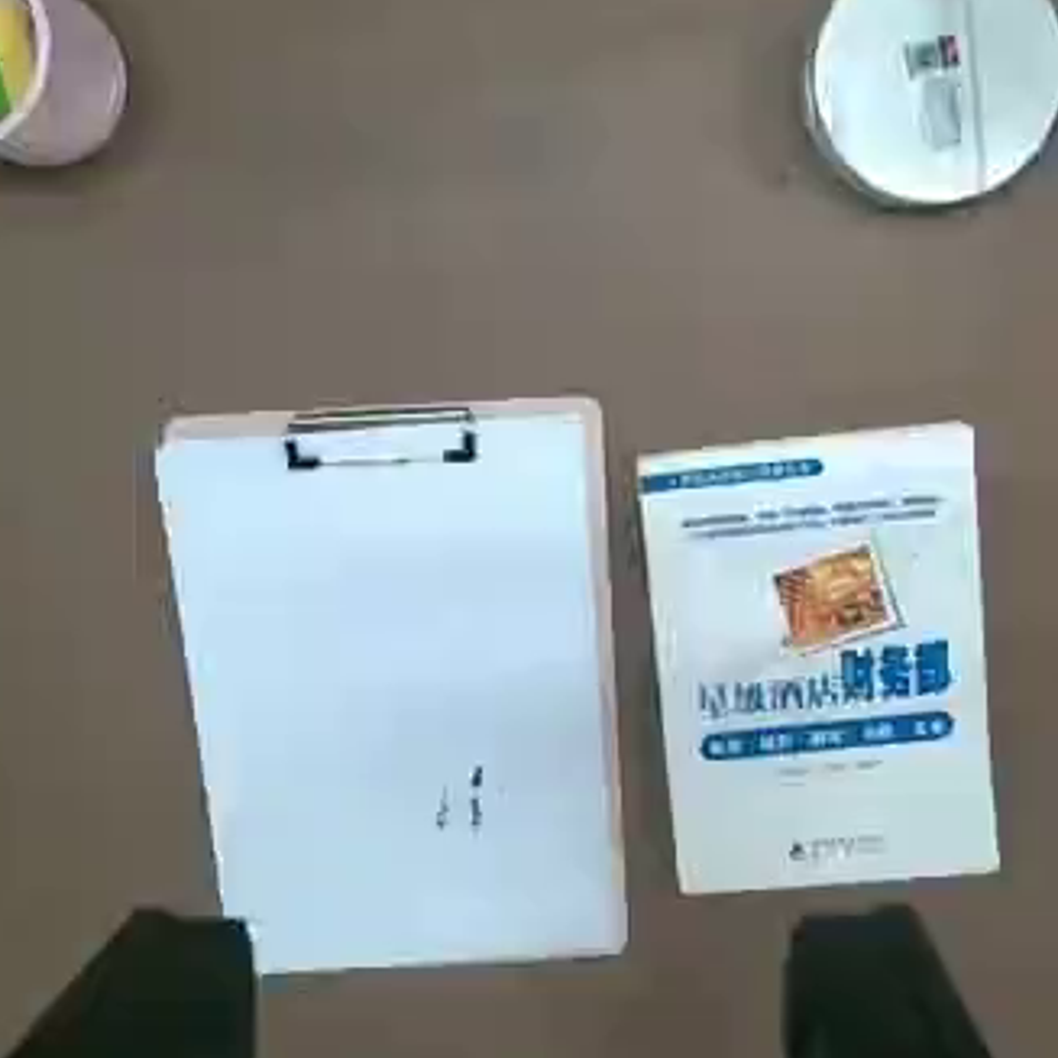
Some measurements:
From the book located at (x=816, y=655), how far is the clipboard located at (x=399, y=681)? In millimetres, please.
The distance is about 218 millimetres.
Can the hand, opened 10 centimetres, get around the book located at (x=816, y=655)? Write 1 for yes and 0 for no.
0
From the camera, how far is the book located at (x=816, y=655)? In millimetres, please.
Somewhere near 649 millimetres.
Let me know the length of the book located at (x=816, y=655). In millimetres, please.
Probably 241 millimetres.
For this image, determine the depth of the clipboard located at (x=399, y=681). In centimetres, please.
The depth is 65.8 centimetres.
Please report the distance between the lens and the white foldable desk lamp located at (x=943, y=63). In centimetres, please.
The white foldable desk lamp located at (x=943, y=63) sits about 58.1 centimetres away.
